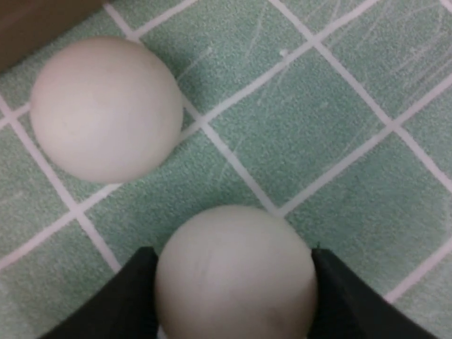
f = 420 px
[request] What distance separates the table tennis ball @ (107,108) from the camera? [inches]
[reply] 4.1 inches
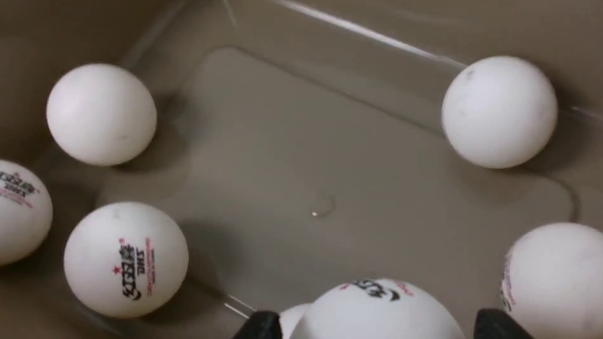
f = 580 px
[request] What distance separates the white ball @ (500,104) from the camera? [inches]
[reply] 7.9 inches
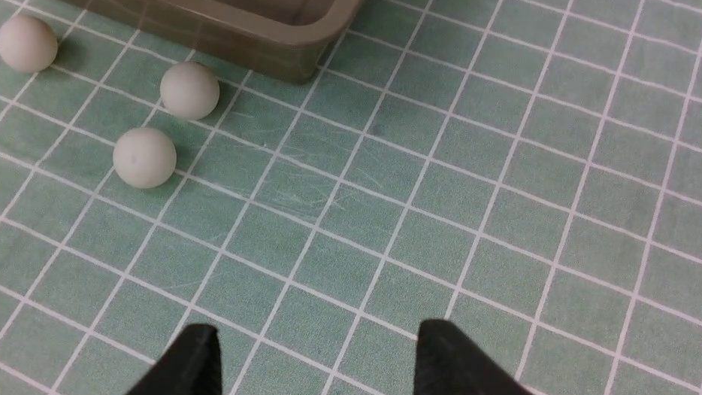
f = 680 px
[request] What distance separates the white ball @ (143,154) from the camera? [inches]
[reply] 16.8 inches
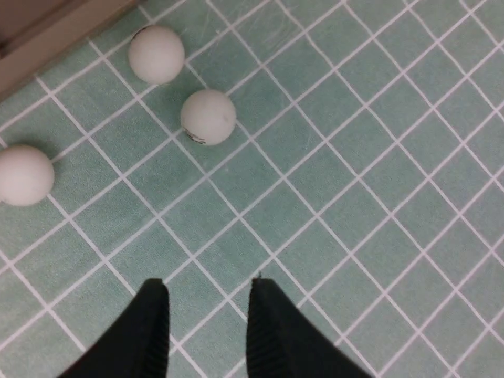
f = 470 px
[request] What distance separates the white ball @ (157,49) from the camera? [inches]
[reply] 12.3 inches
